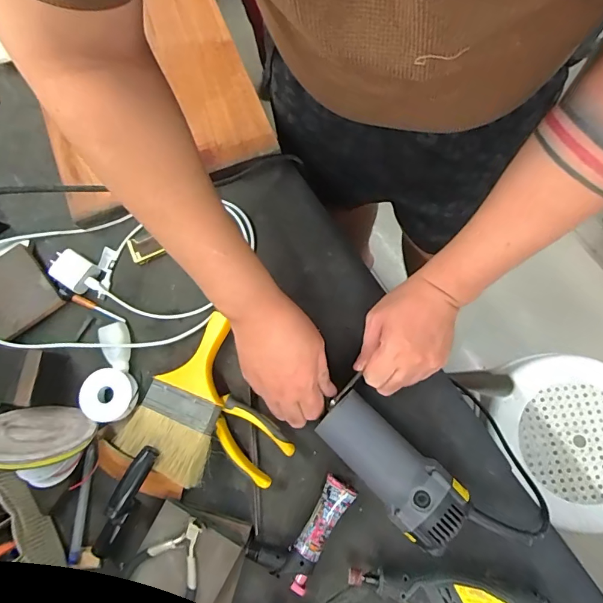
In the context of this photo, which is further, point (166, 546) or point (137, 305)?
point (137, 305)

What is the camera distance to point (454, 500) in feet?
1.349

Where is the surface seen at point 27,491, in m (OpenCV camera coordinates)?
(-0.304, 0.211, 0.464)

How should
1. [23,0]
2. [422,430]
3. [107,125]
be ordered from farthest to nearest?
[422,430] > [107,125] > [23,0]

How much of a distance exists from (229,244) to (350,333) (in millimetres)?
215

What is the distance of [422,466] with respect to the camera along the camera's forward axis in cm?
42.4

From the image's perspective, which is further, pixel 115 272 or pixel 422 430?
pixel 115 272

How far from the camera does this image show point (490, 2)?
0.772 feet

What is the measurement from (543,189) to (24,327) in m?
0.601

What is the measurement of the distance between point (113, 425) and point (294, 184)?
1.275 feet

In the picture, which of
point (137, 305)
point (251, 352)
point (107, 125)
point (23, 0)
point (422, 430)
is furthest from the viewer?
point (137, 305)

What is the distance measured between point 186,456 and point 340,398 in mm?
179

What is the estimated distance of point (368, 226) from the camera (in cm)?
101.1

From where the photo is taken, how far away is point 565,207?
0.358 metres

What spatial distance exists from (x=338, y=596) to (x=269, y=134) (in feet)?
1.858

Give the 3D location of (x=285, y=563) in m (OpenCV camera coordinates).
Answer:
(-0.017, 0.278, 0.444)

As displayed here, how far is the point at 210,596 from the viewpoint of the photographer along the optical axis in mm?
439

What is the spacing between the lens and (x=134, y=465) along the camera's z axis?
0.446m

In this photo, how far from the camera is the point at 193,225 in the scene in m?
0.366

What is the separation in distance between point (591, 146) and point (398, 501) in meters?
0.358

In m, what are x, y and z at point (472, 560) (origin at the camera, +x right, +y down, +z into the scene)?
(0.192, 0.290, 0.468)

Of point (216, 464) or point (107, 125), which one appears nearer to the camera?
point (107, 125)

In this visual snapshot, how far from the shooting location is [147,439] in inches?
18.57
